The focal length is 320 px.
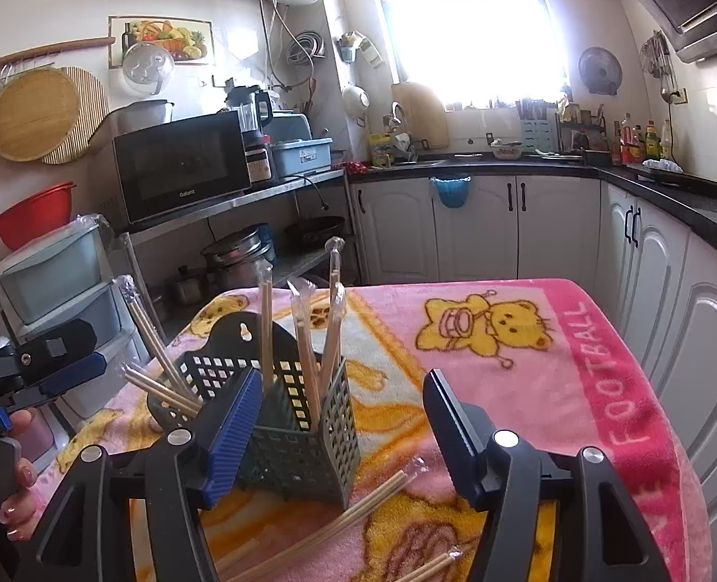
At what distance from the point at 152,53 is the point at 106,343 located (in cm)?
113.7

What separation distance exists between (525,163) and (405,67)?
3.717 feet

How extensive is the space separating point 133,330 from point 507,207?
1.500 metres

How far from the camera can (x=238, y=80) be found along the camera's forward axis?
131.2cm

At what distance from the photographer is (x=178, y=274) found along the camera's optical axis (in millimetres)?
1127

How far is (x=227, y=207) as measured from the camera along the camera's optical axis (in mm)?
945

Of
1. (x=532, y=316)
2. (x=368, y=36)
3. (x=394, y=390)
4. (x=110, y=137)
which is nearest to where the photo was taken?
(x=394, y=390)

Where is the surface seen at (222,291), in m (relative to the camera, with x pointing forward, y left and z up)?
(1.099, 0.494, -0.001)

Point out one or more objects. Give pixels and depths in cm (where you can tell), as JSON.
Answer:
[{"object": "pink blanket", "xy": [528, 396], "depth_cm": 31.4}, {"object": "dark grey mesh utensil basket", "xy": [304, 453]}, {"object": "microwave", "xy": [184, 172], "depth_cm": 75.8}]

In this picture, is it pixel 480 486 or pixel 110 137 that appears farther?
pixel 110 137

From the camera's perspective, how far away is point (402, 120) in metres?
1.623

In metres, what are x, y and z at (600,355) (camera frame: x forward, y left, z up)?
(0.332, -0.327, -0.084)

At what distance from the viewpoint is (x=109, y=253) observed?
0.690 metres

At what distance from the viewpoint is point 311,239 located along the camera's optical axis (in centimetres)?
146.2

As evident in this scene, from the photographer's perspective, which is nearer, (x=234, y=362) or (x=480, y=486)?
(x=480, y=486)

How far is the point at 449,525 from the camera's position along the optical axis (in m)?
0.200

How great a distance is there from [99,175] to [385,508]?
1.094m

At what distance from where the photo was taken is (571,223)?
1173 mm
